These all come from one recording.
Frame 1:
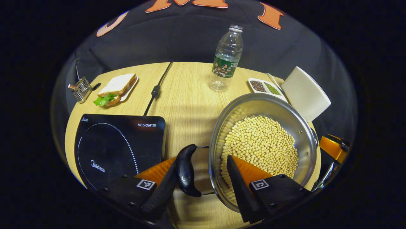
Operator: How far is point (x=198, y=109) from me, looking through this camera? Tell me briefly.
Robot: 23.3cm from the camera.
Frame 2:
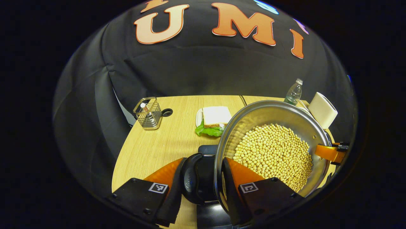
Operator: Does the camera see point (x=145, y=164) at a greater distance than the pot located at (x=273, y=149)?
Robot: Yes
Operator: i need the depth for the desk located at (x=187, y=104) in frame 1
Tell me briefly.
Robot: 23.8cm, roughly.
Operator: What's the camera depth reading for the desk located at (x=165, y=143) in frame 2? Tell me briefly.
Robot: About 38.0cm from the camera.
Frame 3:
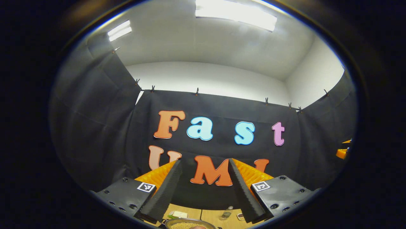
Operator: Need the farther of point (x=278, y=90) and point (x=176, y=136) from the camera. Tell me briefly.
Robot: Point (x=278, y=90), I'd say.
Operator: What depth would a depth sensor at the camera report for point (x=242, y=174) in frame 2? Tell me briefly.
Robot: It's 8.6cm away.
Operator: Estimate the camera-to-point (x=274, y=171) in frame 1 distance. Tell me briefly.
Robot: Maybe 14.0cm.
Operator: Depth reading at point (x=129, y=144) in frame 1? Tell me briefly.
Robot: Maybe 11.7cm.
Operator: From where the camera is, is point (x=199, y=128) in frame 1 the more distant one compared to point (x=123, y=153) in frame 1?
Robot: Yes
